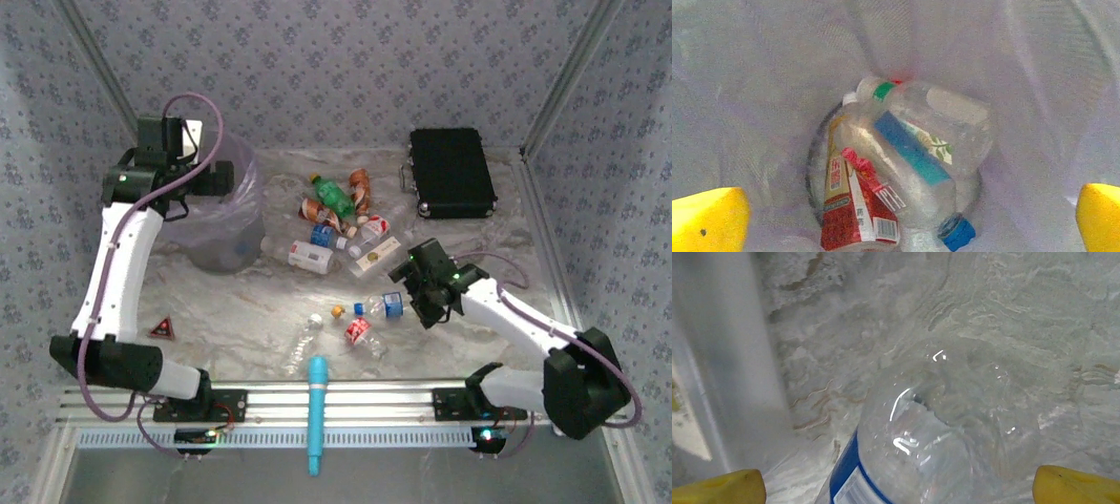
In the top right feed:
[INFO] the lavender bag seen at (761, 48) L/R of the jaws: left
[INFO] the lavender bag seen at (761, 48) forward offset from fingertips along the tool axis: 16.2 cm
